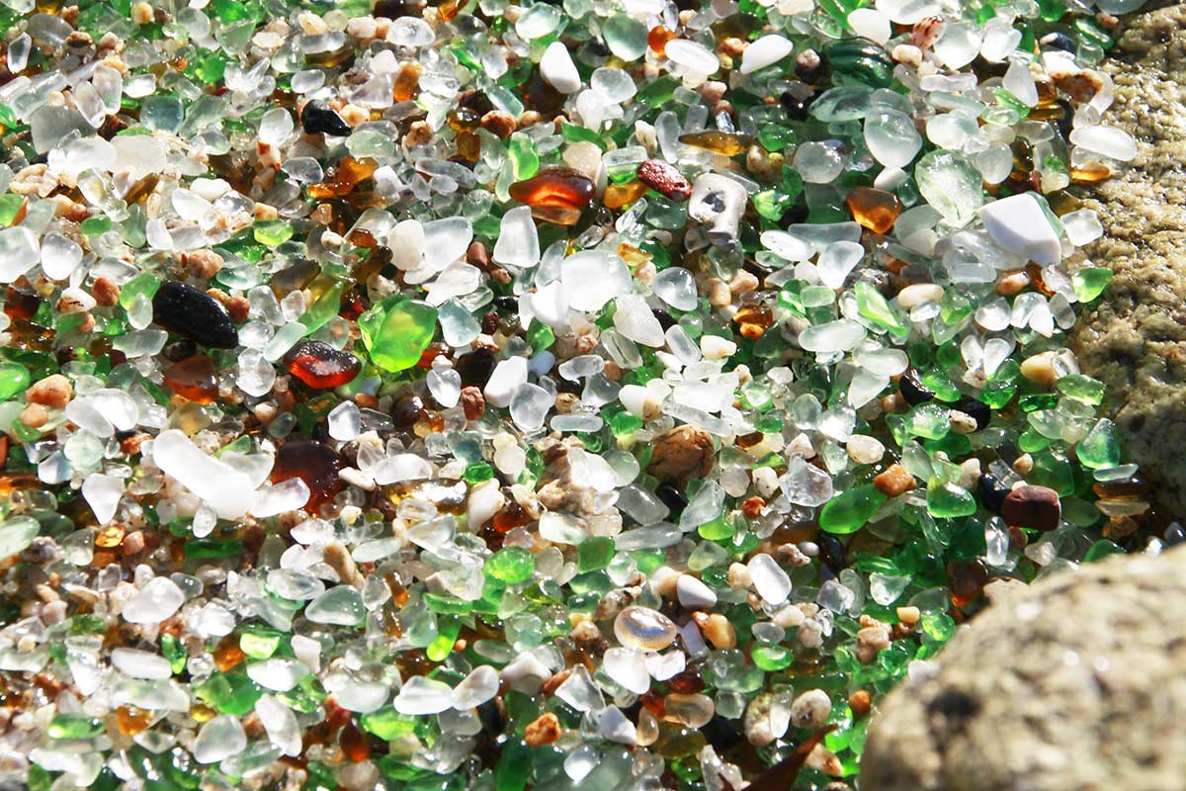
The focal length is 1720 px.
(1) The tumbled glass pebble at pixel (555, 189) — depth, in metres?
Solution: 0.346
